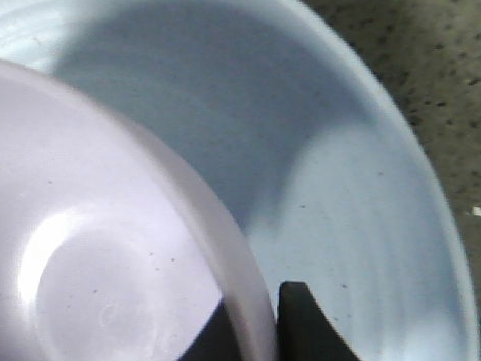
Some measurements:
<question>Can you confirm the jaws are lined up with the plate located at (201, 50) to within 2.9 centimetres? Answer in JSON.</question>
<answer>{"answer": false}</answer>
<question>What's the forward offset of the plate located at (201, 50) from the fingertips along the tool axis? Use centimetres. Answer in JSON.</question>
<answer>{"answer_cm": 4.9}</answer>
